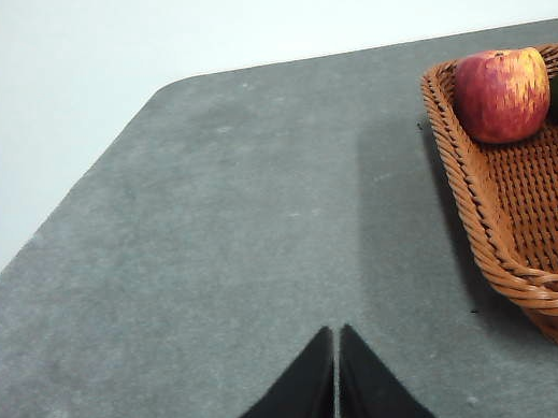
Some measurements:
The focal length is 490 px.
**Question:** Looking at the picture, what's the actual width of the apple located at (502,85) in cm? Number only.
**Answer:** 6.8

